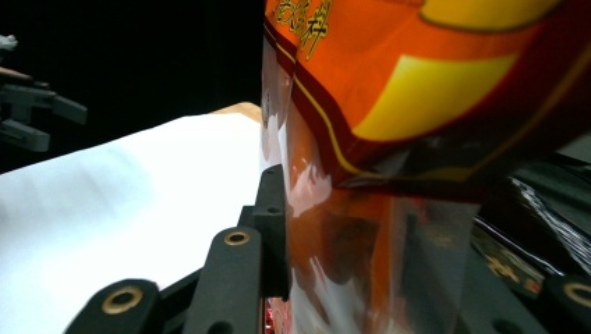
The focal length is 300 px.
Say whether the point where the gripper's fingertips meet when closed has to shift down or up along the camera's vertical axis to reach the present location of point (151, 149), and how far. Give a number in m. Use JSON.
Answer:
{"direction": "up", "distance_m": 0.040}

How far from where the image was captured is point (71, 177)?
0.506 meters

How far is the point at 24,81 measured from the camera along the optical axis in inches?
14.98

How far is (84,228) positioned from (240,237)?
0.441m

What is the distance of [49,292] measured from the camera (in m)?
0.339

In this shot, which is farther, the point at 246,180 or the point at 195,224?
the point at 246,180

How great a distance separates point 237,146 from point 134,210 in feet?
0.724

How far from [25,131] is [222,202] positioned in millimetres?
246

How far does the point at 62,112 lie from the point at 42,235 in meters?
0.169

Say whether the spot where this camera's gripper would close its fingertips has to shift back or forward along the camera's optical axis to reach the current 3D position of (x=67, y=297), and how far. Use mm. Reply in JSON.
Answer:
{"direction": "forward", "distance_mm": 223}

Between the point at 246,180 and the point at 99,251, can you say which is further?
the point at 246,180

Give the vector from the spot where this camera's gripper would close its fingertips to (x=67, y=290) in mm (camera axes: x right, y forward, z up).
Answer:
(-267, 229, -134)

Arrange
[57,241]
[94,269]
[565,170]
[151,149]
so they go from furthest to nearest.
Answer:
[565,170], [151,149], [57,241], [94,269]

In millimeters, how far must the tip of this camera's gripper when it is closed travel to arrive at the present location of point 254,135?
530

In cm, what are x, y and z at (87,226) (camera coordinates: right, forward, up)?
(-29.0, 41.9, -8.2)

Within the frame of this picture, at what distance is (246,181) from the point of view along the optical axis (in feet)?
1.662

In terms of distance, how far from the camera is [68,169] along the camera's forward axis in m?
0.524

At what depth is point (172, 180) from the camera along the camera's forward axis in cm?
50.5

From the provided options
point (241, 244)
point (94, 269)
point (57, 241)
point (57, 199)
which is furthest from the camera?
point (57, 199)

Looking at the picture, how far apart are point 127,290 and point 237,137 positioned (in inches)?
22.64

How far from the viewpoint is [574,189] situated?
1.545 metres

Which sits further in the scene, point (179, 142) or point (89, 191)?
point (179, 142)

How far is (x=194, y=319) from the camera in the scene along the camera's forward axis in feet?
0.176

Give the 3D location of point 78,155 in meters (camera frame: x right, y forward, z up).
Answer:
(-0.401, 0.559, 0.022)

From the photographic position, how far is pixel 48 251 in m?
0.384

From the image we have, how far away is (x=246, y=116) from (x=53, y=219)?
41.2 centimetres

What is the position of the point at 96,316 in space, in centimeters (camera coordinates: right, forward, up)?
(-3.7, 5.5, -2.8)
